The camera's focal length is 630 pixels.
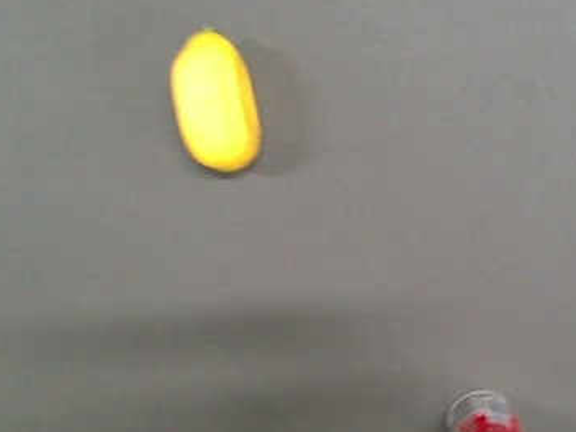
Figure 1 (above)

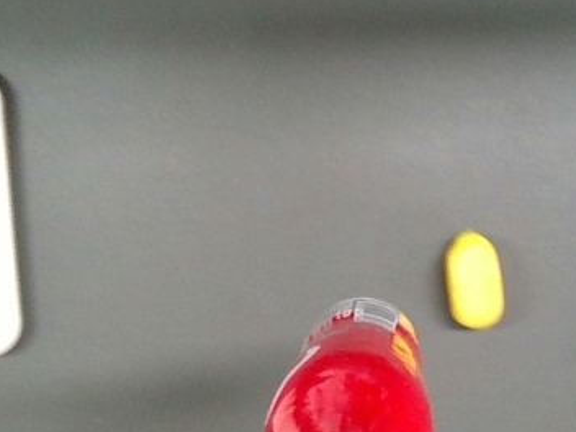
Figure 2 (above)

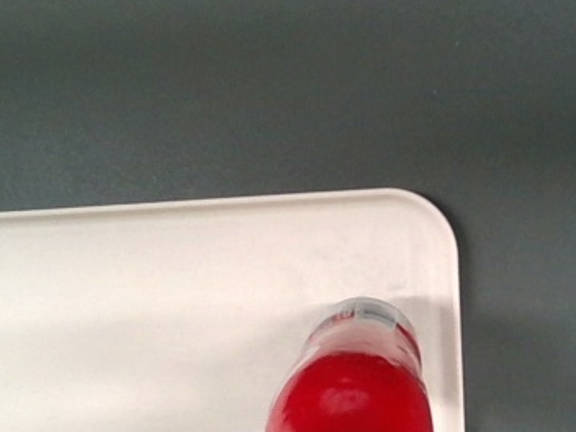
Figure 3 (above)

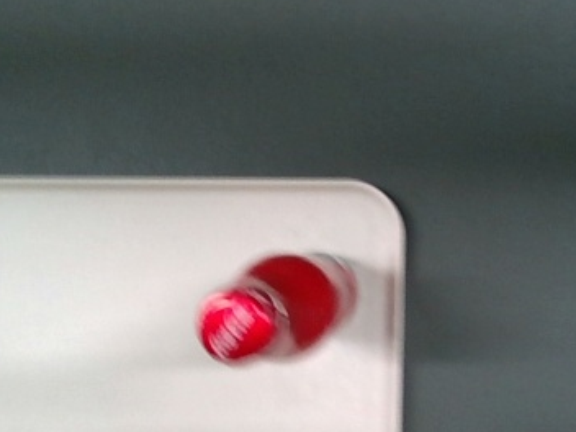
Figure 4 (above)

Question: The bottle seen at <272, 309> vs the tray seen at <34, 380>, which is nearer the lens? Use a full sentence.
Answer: Of the two, the bottle seen at <272, 309> and the tray seen at <34, 380>, the one nearest the camera is the bottle.

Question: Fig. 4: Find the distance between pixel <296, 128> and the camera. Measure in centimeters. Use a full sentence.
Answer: From where the picture was taken, pixel <296, 128> is about 40.6 centimeters away.

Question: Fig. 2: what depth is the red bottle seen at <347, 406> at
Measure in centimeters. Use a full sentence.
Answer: Judging by eye, the red bottle seen at <347, 406> is 15.5 centimeters from the camera.

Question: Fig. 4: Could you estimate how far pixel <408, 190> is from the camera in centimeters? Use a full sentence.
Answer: Pixel <408, 190> lies at roughly 39.2 centimeters from the camera.

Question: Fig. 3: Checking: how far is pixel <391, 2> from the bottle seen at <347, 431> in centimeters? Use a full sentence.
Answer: Between pixel <391, 2> and the bottle seen at <347, 431>, the distance is 22.9 centimeters.

